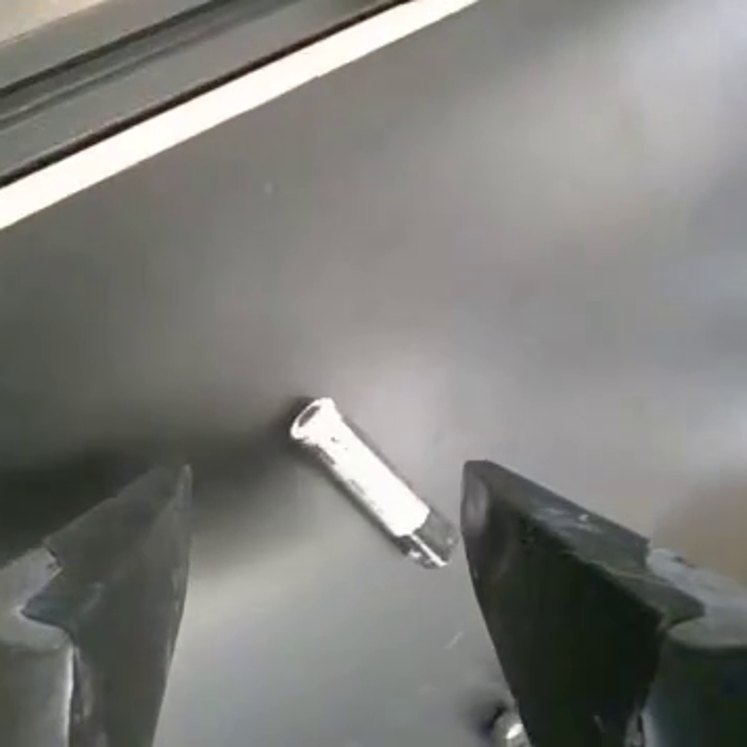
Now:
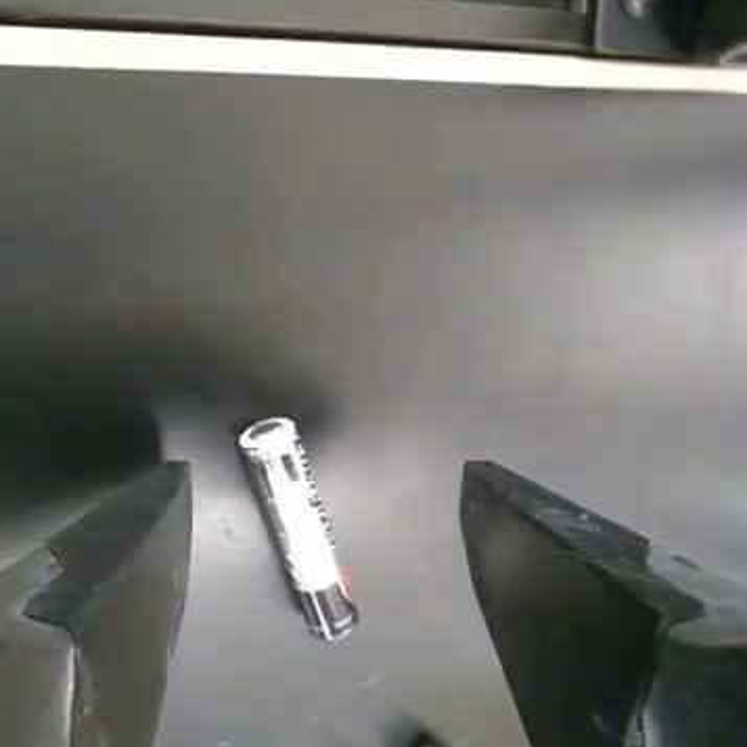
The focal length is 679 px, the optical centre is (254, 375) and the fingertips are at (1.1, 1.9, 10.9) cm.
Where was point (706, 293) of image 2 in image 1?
[619, 136]
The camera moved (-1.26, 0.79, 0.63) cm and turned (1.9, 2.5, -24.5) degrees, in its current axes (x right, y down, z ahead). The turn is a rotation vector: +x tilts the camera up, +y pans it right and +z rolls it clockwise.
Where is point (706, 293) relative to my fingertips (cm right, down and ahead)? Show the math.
Same point in image 1: (619, 136)
Lens distortion: small
Corrected for the turn = (619, 136) rotated by (-1.9, -2.5, 24.5) degrees = (639, 326)
Parallax in x = 639 − 706 = -67 px
Pixels from centre = 639 − 254 = 385 px
Depth = (focal length × move right − pixels from centre × move ahead) / parallax = (679 × (-1.26) − 385 × 0.63) / (-67) = (-855.54 − 242.55) / (-67) = -1098.09 / (-67) = 16.4 cm
Right of the camera ≈ 11.1 cm
Down from the camera ≈ -2.0 cm
From the fingertips = (right, down, depth) − fingertips = (11.1, -2.0, 16.4) − (1.1, 1.9, 10.9) = (10.0, -3.9, 5.5) cm
Would closing now pinch that exact spot? no
